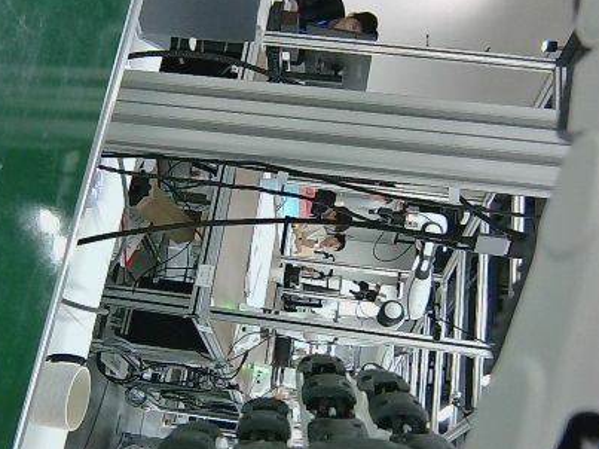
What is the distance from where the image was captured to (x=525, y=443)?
0.069 meters

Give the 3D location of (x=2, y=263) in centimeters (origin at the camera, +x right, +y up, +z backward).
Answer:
(-11.8, -1.6, -26.7)

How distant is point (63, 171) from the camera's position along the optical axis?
0.320 metres

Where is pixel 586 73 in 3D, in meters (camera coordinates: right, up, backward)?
(0.032, 0.017, -0.080)

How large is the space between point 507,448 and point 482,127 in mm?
444

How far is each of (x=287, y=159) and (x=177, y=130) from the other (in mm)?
82

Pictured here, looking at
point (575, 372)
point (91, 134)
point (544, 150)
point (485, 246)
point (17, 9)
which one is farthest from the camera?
point (485, 246)

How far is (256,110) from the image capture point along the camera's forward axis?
1.625 feet

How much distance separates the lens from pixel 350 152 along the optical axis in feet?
1.614

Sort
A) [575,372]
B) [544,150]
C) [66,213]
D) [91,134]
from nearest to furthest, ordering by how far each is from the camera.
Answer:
[575,372] → [66,213] → [91,134] → [544,150]

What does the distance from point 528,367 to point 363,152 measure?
42.6 cm

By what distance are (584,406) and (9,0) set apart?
0.252 m

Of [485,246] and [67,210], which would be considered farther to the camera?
[485,246]

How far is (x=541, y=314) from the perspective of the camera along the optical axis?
0.072 m

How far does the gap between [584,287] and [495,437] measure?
0.018 meters

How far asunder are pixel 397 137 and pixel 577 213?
421 mm

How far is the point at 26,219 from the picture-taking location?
285 millimetres

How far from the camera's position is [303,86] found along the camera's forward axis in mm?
501

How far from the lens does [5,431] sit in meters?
0.283

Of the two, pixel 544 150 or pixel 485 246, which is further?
pixel 485 246

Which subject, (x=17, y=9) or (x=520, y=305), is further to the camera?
(x=17, y=9)

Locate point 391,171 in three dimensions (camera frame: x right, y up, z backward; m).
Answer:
(0.065, 0.037, -0.496)

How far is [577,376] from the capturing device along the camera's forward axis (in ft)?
0.221
